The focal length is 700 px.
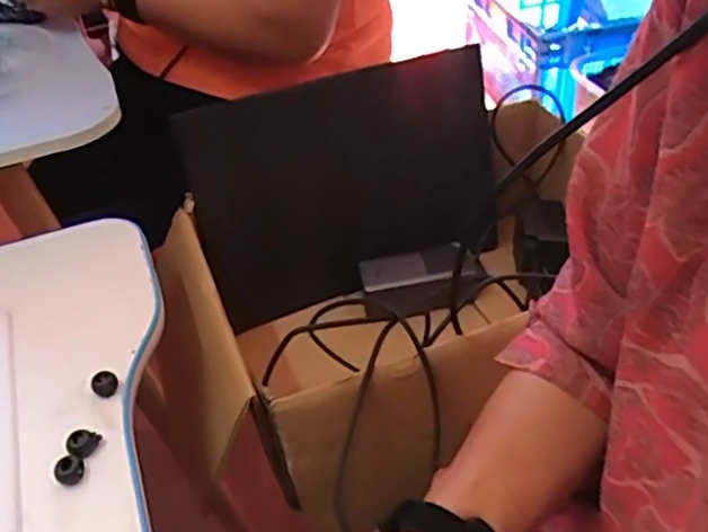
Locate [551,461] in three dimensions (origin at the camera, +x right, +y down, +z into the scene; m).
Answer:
(0.106, 0.105, 0.377)

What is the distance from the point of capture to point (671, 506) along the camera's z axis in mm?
308

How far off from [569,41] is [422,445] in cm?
137.6

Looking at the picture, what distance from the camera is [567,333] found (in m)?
0.403

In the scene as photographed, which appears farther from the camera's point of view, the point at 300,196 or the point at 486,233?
the point at 486,233

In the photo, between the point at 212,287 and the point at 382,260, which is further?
the point at 382,260

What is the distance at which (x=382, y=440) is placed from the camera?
53.2cm

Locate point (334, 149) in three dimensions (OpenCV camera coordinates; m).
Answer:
(-0.021, -0.126, 0.761)

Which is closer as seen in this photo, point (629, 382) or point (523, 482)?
point (629, 382)

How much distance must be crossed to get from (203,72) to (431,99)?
277 millimetres

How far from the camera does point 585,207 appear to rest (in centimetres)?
38.1

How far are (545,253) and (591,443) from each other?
1.355ft

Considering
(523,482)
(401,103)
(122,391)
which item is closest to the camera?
(523,482)

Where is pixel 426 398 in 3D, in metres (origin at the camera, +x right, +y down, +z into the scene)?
(0.057, 0.103, 0.548)

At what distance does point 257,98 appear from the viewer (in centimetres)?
70.6

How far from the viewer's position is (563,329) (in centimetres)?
40.7

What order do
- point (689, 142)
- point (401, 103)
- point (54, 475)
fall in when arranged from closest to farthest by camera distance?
1. point (689, 142)
2. point (54, 475)
3. point (401, 103)

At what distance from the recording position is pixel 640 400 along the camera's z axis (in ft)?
1.057

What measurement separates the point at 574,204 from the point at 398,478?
0.834 ft

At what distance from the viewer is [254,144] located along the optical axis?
0.720 meters

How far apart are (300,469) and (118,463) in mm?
147

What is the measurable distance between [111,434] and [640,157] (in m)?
0.366

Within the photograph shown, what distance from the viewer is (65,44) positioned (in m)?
0.833
